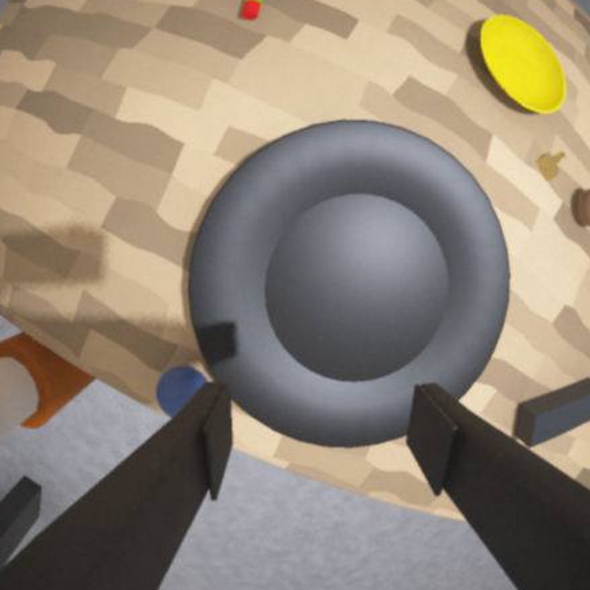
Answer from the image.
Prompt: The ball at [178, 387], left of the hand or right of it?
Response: left

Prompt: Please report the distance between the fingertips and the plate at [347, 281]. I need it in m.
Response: 0.171 m

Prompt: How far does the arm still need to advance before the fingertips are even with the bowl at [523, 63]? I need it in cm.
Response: 16.8 cm

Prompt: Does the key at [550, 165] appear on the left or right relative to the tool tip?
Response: right

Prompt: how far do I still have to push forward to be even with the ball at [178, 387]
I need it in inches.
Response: 5.0 in

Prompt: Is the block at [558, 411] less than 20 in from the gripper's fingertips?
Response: yes

